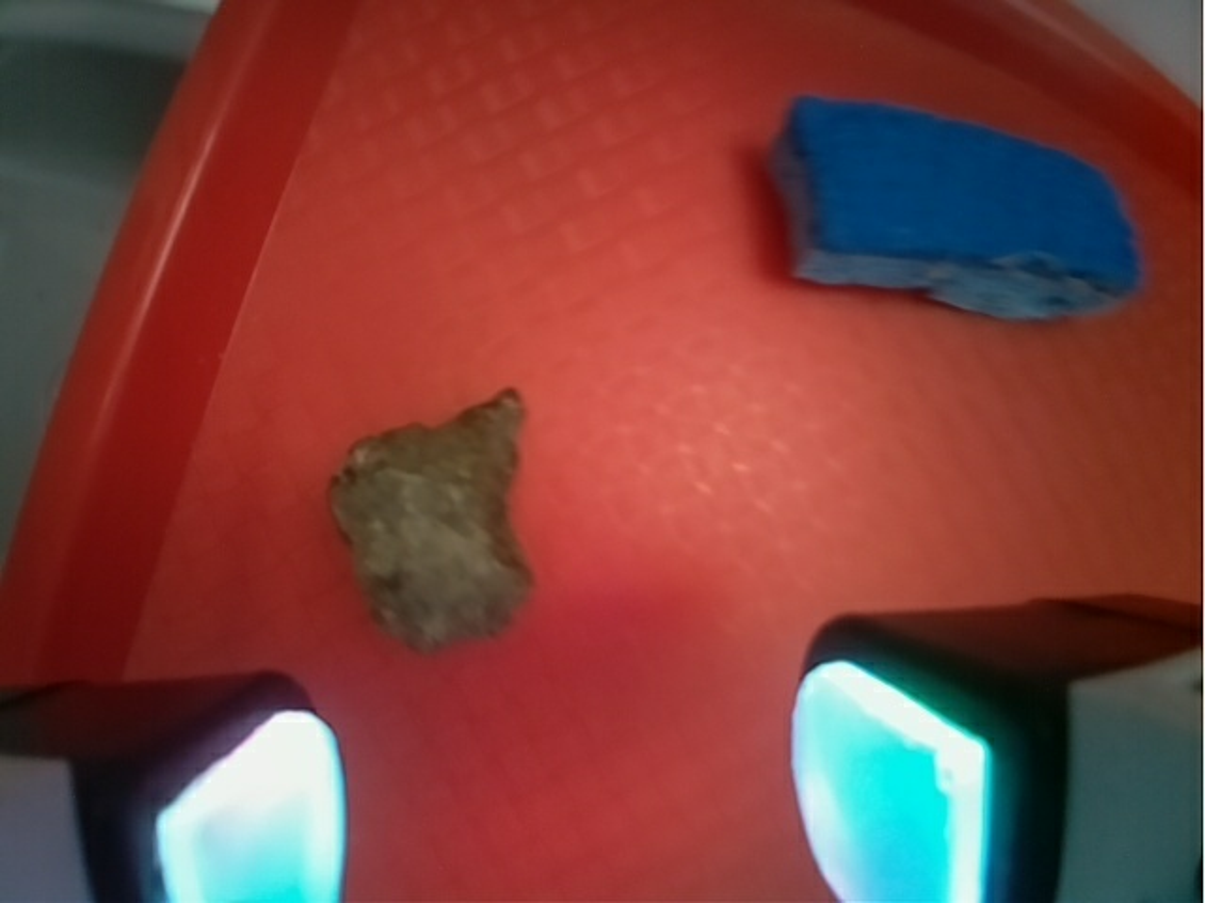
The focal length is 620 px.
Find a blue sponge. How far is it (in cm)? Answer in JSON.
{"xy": [949, 213], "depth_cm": 10.3}
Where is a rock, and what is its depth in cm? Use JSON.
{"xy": [435, 523], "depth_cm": 8.2}
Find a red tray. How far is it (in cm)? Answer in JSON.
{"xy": [622, 172], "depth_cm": 11.5}
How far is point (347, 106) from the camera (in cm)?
11.1
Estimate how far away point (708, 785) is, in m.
0.110
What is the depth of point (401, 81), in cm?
11.2
